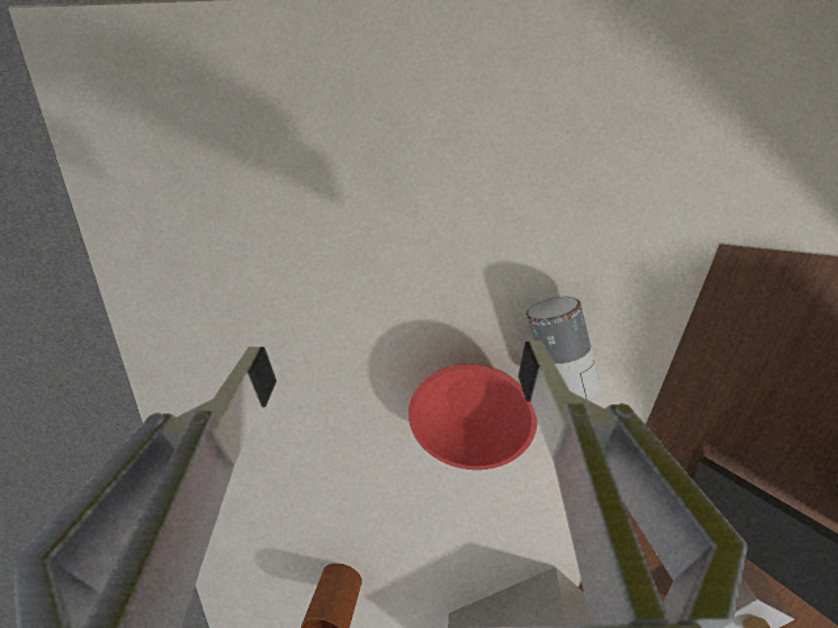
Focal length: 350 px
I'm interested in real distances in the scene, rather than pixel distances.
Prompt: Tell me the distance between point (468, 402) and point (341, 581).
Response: 24.9 cm.

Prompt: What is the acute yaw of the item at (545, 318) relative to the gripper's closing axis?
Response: 70 deg.

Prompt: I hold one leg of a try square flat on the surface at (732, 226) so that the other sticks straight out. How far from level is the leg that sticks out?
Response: 90 deg.

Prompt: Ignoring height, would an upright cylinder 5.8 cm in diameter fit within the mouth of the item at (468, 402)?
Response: Yes.

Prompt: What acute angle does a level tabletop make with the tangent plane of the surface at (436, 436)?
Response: 54 deg.

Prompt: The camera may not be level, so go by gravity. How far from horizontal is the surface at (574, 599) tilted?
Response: 90 deg.

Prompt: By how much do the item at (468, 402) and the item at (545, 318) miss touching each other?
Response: 1.3 cm.

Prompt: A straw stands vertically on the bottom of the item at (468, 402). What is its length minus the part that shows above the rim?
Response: 2.7 cm.

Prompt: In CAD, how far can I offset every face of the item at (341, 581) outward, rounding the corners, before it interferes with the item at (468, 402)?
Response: 20.8 cm.

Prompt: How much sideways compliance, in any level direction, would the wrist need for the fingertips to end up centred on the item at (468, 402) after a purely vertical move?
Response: 9.1 cm.

